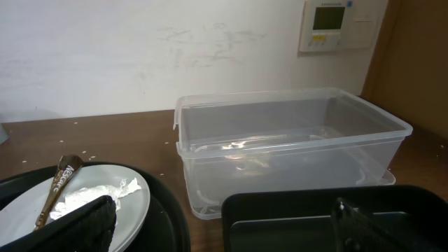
Determine whether a 40 centimetres forward translation of the gripper leaves the fingertips short of the point level with the plate at pixel column 19, row 214.
(A) No (B) Yes
A
jaws left of the round black tray at pixel column 164, row 234?
(A) Yes (B) No
B
So in this shot, is the round black tray at pixel column 164, row 234 right or left of the plate at pixel column 19, row 214?
(A) left (B) right
B
